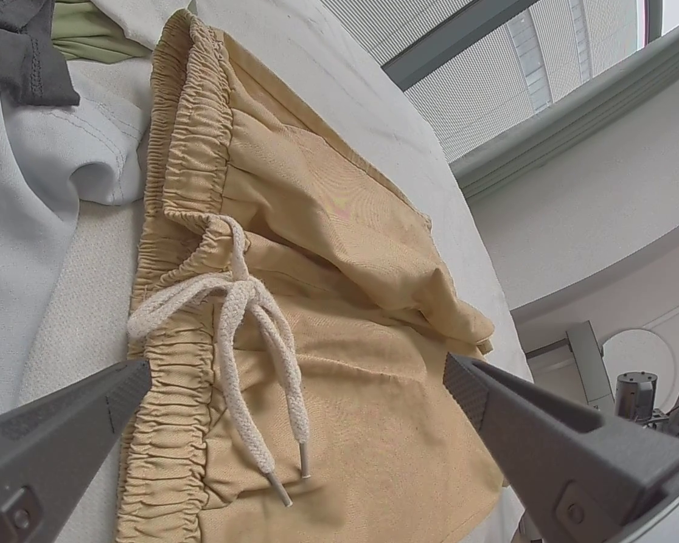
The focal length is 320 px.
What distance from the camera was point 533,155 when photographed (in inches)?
66.65

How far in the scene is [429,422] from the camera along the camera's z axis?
11.21 inches

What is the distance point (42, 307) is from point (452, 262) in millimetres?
598

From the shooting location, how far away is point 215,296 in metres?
0.127

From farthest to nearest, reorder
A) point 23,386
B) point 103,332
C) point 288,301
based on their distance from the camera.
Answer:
point 288,301 > point 103,332 > point 23,386

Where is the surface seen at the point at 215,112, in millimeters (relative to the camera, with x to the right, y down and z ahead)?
(-59, -76, 131)

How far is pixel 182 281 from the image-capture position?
4.68 inches

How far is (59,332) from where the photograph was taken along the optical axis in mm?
91

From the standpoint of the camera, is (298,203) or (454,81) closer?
(298,203)

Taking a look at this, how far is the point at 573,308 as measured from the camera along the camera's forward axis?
2142 mm

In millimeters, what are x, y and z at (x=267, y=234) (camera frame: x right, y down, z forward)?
(-36, -18, 155)

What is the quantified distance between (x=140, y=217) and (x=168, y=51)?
0.329 feet

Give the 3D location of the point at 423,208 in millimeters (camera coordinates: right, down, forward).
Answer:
(154, -111, 565)

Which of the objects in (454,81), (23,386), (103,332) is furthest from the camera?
(454,81)

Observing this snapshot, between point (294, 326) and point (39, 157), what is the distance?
0.144m

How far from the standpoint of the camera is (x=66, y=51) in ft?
0.345

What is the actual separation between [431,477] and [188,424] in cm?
24.7

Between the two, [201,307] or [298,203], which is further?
[298,203]

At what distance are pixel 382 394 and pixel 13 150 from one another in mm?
264

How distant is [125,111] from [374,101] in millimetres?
601

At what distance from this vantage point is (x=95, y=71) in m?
0.122

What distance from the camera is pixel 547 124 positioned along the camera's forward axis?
4.907 feet
